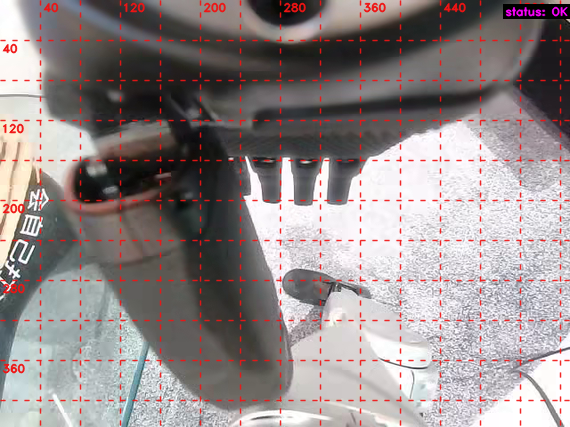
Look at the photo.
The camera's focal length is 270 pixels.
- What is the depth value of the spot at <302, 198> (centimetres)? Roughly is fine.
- About 18 cm.
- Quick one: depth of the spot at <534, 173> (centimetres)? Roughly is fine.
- About 58 cm.
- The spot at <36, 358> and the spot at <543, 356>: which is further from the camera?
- The spot at <36, 358>.
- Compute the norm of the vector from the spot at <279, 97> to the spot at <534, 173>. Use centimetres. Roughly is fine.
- About 77 cm.
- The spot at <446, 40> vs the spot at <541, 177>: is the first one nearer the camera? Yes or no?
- Yes.
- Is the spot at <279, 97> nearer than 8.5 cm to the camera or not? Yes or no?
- Yes.
